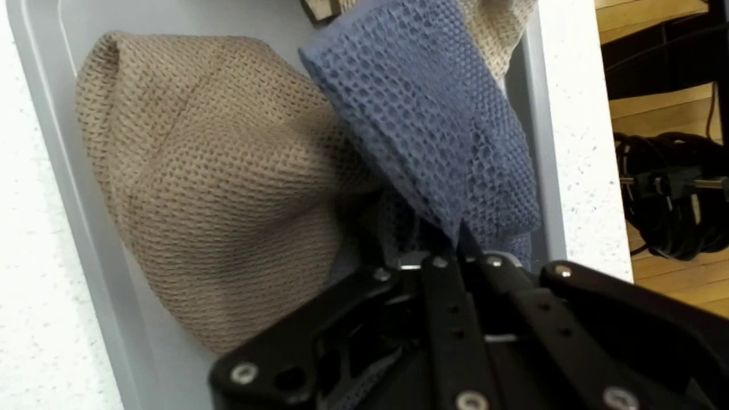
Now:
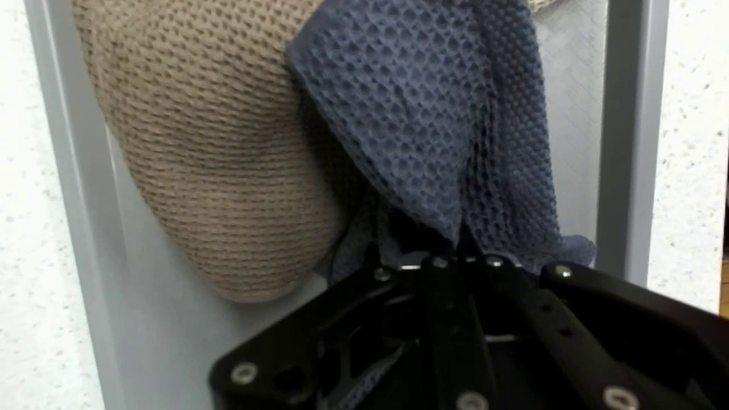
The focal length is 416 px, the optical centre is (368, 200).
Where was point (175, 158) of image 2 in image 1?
[184, 271]
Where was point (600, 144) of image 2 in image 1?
hidden
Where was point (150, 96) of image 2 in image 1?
[161, 232]
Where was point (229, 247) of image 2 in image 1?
[233, 331]
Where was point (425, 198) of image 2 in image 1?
moved
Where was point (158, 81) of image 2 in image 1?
[166, 220]
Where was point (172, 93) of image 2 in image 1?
[178, 227]
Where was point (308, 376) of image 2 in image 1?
on the gripper
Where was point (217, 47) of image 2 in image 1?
[208, 192]
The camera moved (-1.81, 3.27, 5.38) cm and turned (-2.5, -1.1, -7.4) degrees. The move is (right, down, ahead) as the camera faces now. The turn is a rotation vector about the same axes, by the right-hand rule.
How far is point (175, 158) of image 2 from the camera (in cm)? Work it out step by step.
Match in image 1: (184, 271)
Lens distortion: small
With the camera's turn undone = (184, 271) rotated by (2.5, 1.1, 7.4) degrees = (188, 229)
Disparity in y = 229 - 158 = 71 px
Pixels from centre = 229 - 200 = 29 px
Depth = (focal length × move down - pixels from centre × move ahead) / disparity = (416 × 3.27 - 29 × 5.38) / 71 = (1360.32 - 156.02) / 71 = 1204.3 / 71 = 17.0 cm
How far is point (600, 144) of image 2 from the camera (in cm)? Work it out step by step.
Match in image 1: hidden, so can't triangulate
Depth by eye ≈ 22.2 cm
